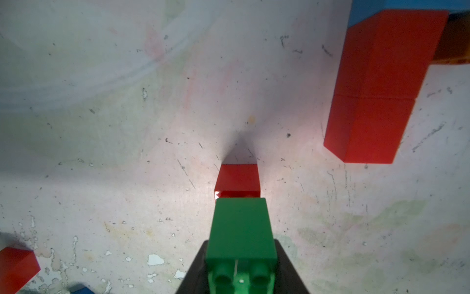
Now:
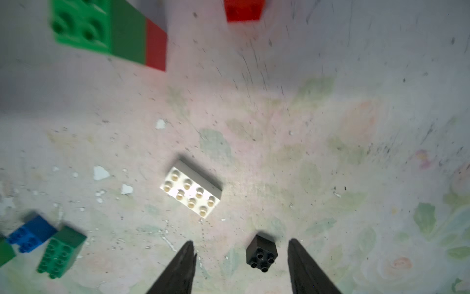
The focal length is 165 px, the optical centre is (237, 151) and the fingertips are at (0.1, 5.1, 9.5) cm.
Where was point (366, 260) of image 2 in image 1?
out of view
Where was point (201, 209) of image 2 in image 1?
out of view
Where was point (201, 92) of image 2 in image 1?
[277, 203]
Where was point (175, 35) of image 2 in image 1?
[261, 152]
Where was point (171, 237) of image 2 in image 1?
out of view
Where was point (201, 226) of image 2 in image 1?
out of view
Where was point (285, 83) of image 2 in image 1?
[371, 202]
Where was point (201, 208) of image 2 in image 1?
out of view
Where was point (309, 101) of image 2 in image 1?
[393, 219]
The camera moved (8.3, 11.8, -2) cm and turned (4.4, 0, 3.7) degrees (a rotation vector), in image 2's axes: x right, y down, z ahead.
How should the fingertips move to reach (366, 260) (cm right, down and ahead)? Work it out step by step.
Match in image 1: out of view, so can't triangulate
Depth ~ 24.5 cm
Right of the camera ~ 19.2 cm
Down from the camera ~ 15.0 cm
From the fingertips = (right, down, depth) - fingertips = (19.2, 15.0, 24.5) - (0.1, 5.1, 9.5) = (19.1, 9.9, 15.0) cm
Between the fingers? no
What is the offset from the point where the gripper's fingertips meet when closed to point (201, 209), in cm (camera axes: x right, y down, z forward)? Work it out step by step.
Match in image 1: out of view, so can't triangulate
Depth ~ 19.8 cm
Right of the camera ~ -4.3 cm
Down from the camera ~ 6.4 cm
From the fingertips = (right, down, depth) - fingertips = (-4.3, 6.4, 19.8) - (0.1, 5.1, 9.5) = (-4.4, 1.3, 10.3) cm
Between the fingers? no
